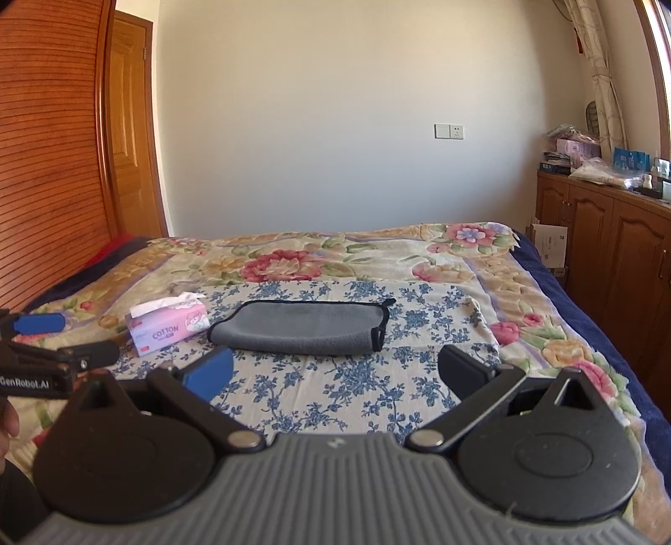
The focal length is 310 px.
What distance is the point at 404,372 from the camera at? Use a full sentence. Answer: The depth of the point at 404,372 is 423 millimeters.
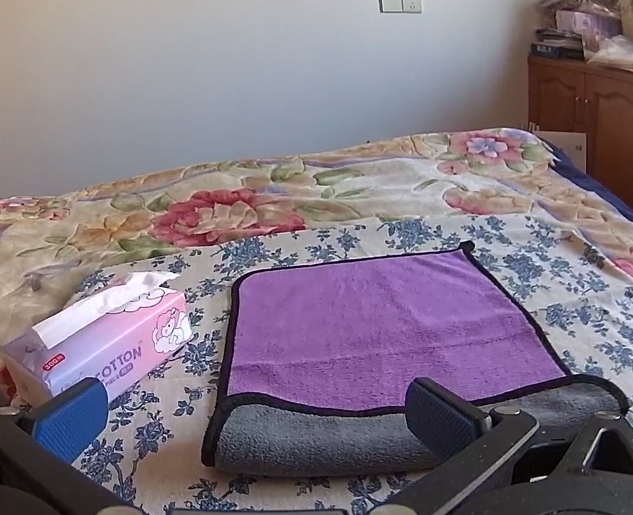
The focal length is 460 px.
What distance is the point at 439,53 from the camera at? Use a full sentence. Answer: The depth of the point at 439,53 is 1711 millimeters.
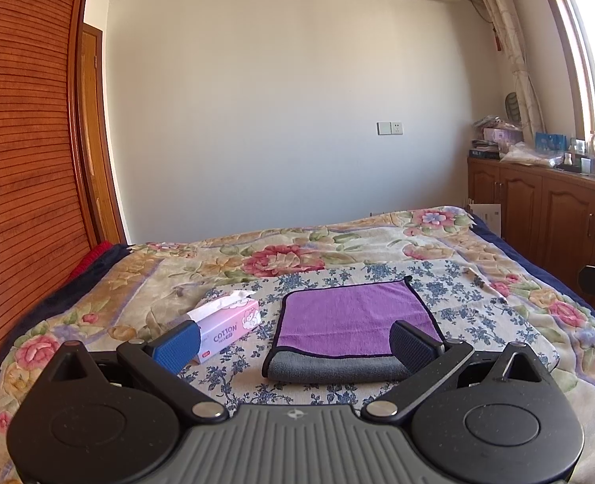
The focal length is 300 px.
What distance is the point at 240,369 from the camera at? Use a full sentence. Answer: The depth of the point at 240,369 is 435 millimeters.
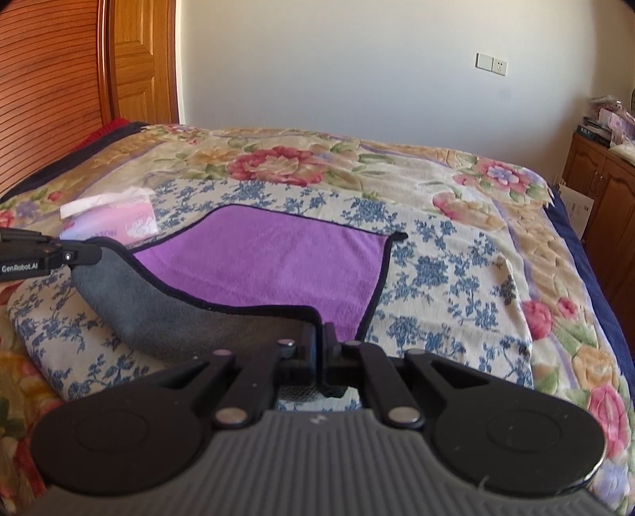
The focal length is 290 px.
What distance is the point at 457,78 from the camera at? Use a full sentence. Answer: The depth of the point at 457,78 is 1205 millimeters.
